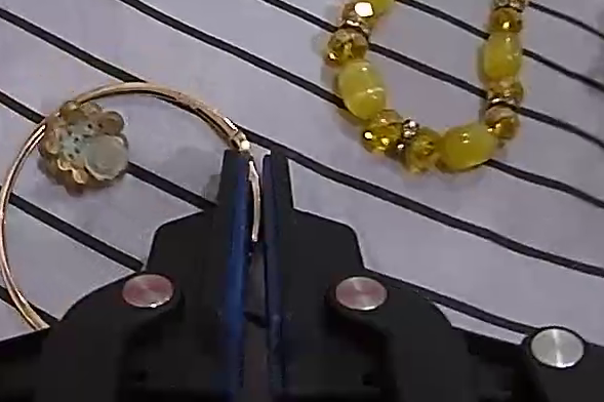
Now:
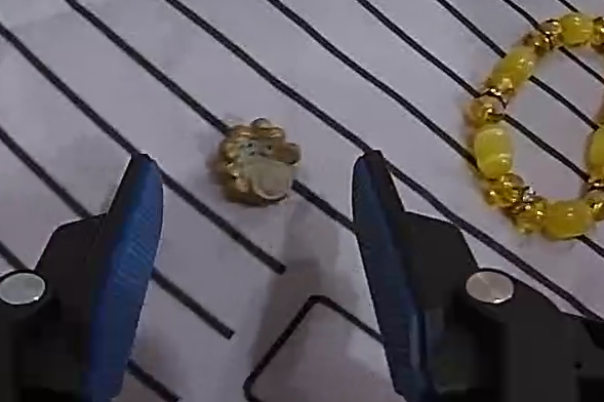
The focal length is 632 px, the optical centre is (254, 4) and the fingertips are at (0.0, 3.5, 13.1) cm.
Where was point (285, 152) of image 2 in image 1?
[107, 123]
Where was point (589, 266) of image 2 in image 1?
[506, 193]
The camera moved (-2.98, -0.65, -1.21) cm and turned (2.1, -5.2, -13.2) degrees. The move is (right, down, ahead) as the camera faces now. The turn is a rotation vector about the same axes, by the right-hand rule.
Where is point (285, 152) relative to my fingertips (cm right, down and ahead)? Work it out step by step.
Same point in image 1: (107, 123)
Lens distortion: small
With the camera's turn undone = (107, 123) rotated by (-2.1, 5.2, 13.2) degrees = (140, 115)
Shift in x = 140 − 285 = -145 px
Pixels from centre = 140 − 254 = -114 px
Depth = (focal length × move right − pixels from centre × move ahead) ÷ shift = (632 × (-2.98) − (-114) × (-1.21)) ÷ (-145) = (-1883.36 − 137.94) ÷ (-145) = -2021.3 ÷ (-145) = 13.9 cm
Right of the camera = (x − centre x) × depth ÷ focal length = (285 − 254) × 13.9 ÷ 632 = 0.7 cm
Down from the camera = (y − centre y) × depth ÷ focal length = (152 − 4) × 13.9 ÷ 632 = 3.3 cm
From the fingertips = (right, down, depth) − fingertips = (0.7, 3.3, 13.9) − (0.0, 3.5, 13.1) = (0.7, -0.2, 0.8) cm
If I closed now, would that point be between the fingertips? maybe
